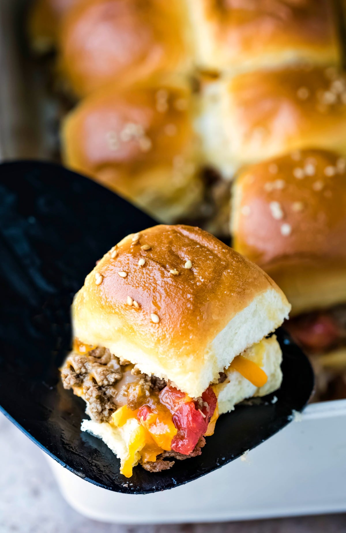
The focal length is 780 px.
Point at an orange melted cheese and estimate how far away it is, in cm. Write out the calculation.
Position in the image: (144, 437)
Opposite edges: (123, 475), (158, 413)
Apparent size = sqrt((158 - 123)^2 + (475 - 413)^2) = 71 px
Actual size ≈ 1.9 cm
Depth = focal length * actual size / apparent size = 780 * 1.9 / 71 = 20.9 cm
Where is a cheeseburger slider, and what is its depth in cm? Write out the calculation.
Position in the image: (170, 343)
Opposite edges: (121, 470), (221, 242)
Apparent size = sqrt((221 - 121)^2 + (470 - 242)^2) = 249 px
Actual size ≈ 6.9 cm
Depth = focal length * actual size / apparent size = 780 * 6.9 / 249 = 21.6 cm
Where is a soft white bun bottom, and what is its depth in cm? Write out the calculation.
Position in the image: (223, 392)
Opposite edges: (104, 442), (280, 362)
Apparent size = sqrt((280 - 104)^2 + (442 - 362)^2) = 193 px
Actual size ≈ 5.8 cm
Depth = focal length * actual size / apparent size = 780 * 5.8 / 193 = 23.4 cm
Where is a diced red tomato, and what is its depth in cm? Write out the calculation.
Position in the image: (192, 421)
Opposite edges: (178, 451), (209, 387)
Apparent size = sqrt((209 - 178)^2 + (451 - 387)^2) = 71 px
Actual size ≈ 1.9 cm
Depth = focal length * actual size / apparent size = 780 * 1.9 / 71 = 20.9 cm
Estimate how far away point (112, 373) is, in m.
0.224
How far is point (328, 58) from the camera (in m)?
0.343
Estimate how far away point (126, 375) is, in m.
0.226
